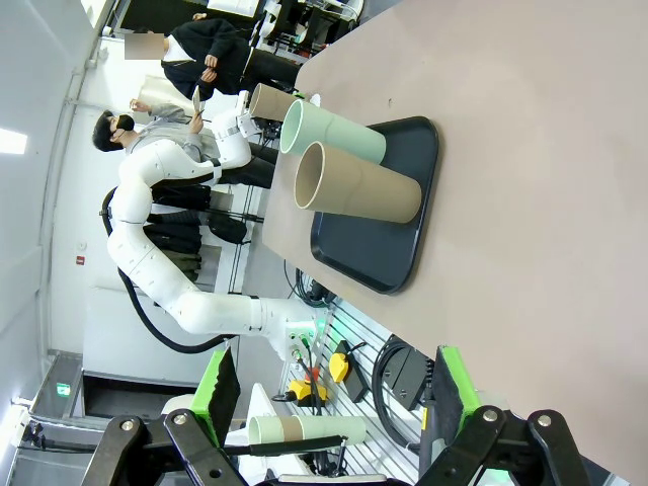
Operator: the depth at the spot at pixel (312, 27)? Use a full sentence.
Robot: In camera coordinates, the spot at pixel (312, 27) has a depth of 2705 mm.
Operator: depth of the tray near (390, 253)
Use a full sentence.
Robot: The tray near (390, 253) has a depth from the camera of 541 mm.
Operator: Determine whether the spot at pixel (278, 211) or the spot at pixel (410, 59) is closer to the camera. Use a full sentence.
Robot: Looking at the spot at pixel (278, 211) and the spot at pixel (410, 59), the camera sits closer to the spot at pixel (410, 59).
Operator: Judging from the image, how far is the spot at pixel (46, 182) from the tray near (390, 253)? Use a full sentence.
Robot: The distance separating the spot at pixel (46, 182) and the tray near (390, 253) is roughly 3985 mm.
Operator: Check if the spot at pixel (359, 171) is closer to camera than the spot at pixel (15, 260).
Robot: Yes
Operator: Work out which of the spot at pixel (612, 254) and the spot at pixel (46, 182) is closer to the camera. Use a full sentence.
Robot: Of the spot at pixel (612, 254) and the spot at pixel (46, 182), nearest the camera position is the spot at pixel (612, 254).
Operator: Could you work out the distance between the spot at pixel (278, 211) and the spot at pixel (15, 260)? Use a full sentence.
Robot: The spot at pixel (278, 211) and the spot at pixel (15, 260) are 3174 mm apart.
